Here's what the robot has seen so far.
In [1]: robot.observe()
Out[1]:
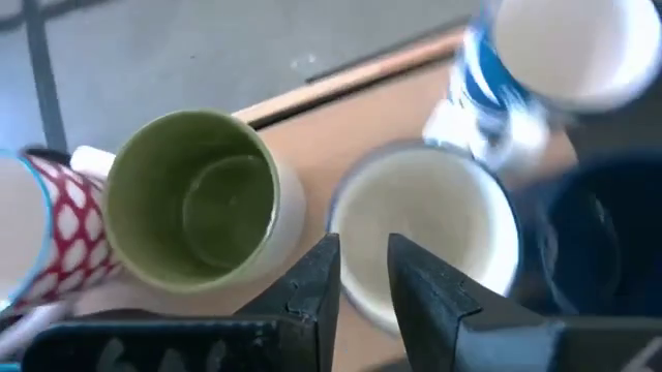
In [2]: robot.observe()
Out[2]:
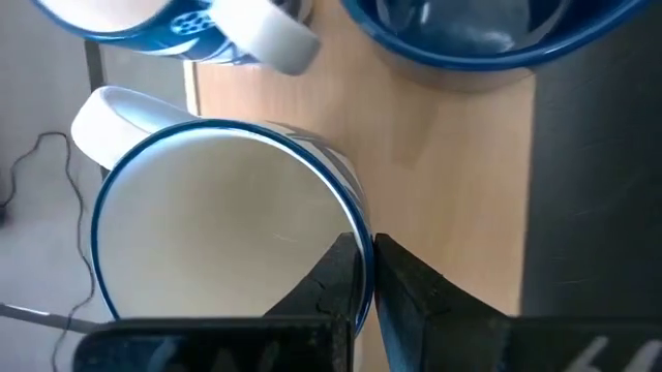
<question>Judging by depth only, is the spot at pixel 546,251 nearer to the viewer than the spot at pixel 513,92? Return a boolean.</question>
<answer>False</answer>
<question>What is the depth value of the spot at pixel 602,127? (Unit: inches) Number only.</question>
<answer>8</answer>
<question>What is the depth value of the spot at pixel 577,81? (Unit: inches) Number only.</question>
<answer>8</answer>
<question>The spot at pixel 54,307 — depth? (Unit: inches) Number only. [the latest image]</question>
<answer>64</answer>
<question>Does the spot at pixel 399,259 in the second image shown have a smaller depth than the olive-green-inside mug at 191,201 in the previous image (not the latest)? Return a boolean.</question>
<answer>True</answer>
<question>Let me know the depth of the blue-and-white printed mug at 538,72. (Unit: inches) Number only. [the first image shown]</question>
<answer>6</answer>
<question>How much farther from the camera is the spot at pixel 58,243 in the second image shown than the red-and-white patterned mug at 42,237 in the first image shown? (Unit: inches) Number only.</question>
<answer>54</answer>
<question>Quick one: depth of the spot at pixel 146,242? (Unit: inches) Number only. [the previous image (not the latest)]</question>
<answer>8</answer>
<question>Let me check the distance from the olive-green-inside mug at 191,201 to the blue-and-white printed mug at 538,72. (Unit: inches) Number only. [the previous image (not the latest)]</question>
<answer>9</answer>
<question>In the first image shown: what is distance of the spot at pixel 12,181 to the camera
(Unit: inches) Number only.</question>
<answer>6</answer>
